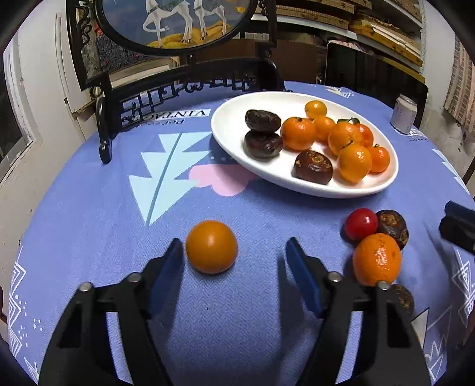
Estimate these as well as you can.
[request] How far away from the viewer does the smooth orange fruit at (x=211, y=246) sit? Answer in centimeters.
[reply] Maybe 10.8 cm.
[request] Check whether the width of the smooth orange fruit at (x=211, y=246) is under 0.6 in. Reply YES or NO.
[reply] NO.
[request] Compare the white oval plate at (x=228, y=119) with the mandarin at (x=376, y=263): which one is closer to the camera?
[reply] It's the mandarin.
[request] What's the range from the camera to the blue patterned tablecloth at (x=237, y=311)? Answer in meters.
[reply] Looks like 0.105 m.
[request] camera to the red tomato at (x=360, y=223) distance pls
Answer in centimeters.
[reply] The camera is 12.1 cm from the red tomato at (x=360, y=223).
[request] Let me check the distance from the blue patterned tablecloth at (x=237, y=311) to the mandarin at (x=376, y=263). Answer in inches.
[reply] About 4.0 in.
